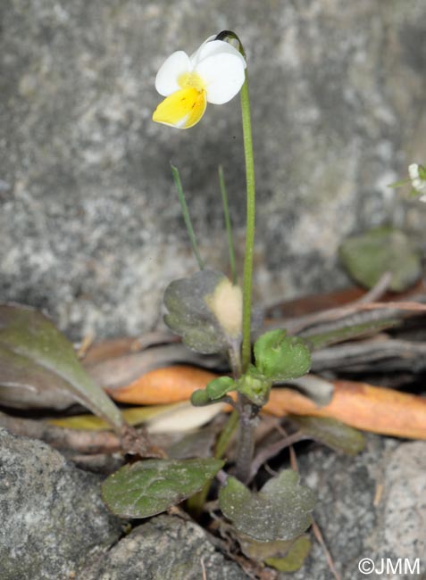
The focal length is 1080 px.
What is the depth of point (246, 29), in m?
0.191
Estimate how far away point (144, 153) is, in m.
0.183
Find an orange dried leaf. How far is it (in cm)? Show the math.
Location: (163, 385)
Edges: (112, 396), (216, 375)
Apparent size = sqrt((216 - 112)^2 + (396 - 375)^2) = 106 px
Actual size: about 1.7 cm
Depth = focal length * actual size / apparent size = 1080 * 1.7 / 106 = 17.3 cm
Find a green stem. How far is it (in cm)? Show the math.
Location: (249, 223)
Edges: (244, 370), (246, 73)
Apparent size = sqrt((246 - 244)^2 + (370 - 73)^2) = 297 px
Actual size: about 3.9 cm
Depth = focal length * actual size / apparent size = 1080 * 3.9 / 297 = 14.2 cm
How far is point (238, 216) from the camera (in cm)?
19.3
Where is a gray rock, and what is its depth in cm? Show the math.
Location: (163, 555)
Edges: (81, 575), (235, 564)
Apparent size = sqrt((235 - 81)^2 + (575 - 564)^2) = 154 px
Actual size: about 2.0 cm
Depth = focal length * actual size / apparent size = 1080 * 2.0 / 154 = 14.0 cm
